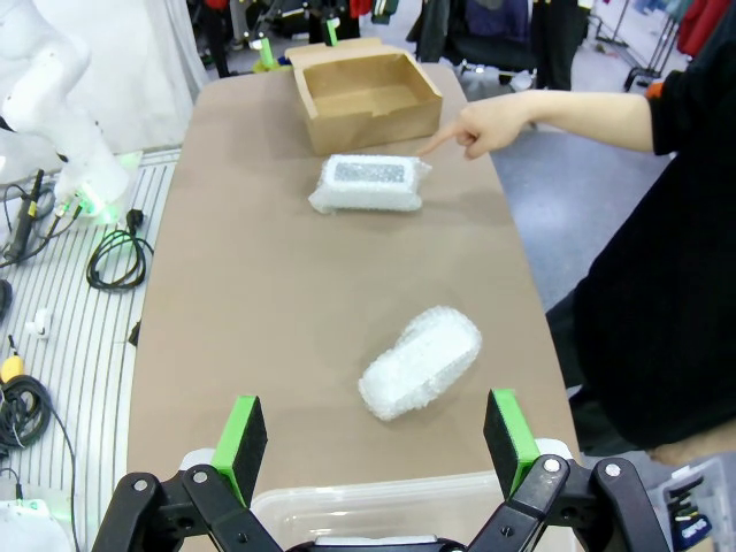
### Estimate, in the real 3D scene, the distance from the open cardboard box at pixel (x=369, y=93) to point (x=110, y=170).
Around 60.2 cm.

### Estimate, in the real 3D scene, the distance from point (x=372, y=306) to point (x=150, y=109).
Around 182.3 cm.

### Estimate, in the real 3D scene, the distance from point (x=93, y=293) to point (x=451, y=400).
Around 72.4 cm.

### Estimate, in the real 3D scene, the distance from point (x=216, y=340) to point (x=336, y=370).
Around 17.3 cm.

### Answer this for the image: point (x=372, y=306) closer to the camera than the open cardboard box at pixel (x=369, y=93)?
Yes.

### Tell me whether point (x=216, y=340) is closer to the camera than point (x=110, y=170).
Yes.

### Is the distance from the camera to point (x=150, y=109) smaller than the distance from the camera to point (x=93, y=293)?
No.

